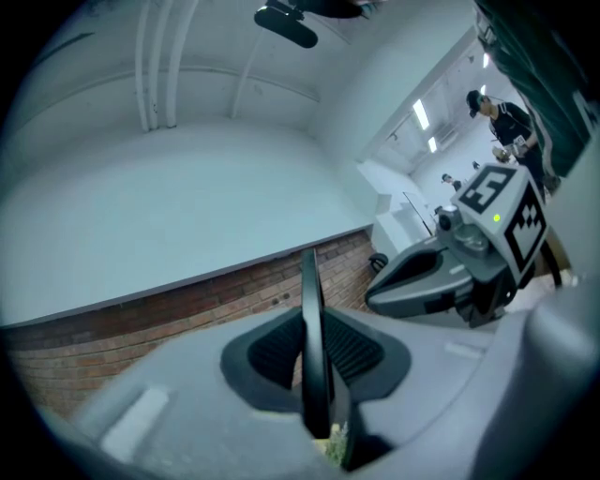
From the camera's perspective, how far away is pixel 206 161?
2.547 feet

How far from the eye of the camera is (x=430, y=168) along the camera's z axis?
3.696 metres

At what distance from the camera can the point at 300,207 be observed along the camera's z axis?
3.160 feet

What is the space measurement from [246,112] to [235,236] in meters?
1.535

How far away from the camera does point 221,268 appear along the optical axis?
0.557 metres

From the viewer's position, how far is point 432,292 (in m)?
0.094

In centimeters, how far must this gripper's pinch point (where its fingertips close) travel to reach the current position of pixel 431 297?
10.3

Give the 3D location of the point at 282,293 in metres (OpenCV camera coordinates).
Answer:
(-0.132, 0.311, 0.756)

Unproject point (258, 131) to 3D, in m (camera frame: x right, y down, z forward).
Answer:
(-0.505, -1.128, 1.243)

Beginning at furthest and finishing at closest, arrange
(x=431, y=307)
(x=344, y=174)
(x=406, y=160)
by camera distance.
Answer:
(x=406, y=160) → (x=344, y=174) → (x=431, y=307)

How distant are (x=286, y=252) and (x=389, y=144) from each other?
386.8 centimetres

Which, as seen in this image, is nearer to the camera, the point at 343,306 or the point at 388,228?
the point at 343,306

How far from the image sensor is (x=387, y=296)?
0.128m

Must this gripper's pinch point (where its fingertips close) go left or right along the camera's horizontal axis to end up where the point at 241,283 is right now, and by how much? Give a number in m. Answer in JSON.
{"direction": "left", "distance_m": 0.345}

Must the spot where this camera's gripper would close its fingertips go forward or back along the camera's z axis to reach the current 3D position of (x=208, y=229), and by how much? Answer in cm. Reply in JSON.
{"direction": "forward", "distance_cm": 49.3}

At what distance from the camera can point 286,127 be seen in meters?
1.596

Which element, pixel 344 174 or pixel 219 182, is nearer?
pixel 219 182

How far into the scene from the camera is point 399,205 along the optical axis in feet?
6.619

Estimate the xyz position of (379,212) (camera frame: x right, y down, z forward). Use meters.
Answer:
(0.752, -0.270, 1.355)

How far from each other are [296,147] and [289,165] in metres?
0.441

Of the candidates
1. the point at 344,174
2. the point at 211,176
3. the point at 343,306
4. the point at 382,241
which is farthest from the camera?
the point at 344,174

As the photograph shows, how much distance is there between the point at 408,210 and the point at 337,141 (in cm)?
169.5

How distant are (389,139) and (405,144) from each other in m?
1.174

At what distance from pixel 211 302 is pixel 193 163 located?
0.860m

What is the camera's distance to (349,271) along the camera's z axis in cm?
106.0

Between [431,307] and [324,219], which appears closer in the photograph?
[431,307]

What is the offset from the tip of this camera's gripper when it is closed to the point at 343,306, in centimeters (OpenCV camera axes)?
(24.3, 40.3, 77.4)
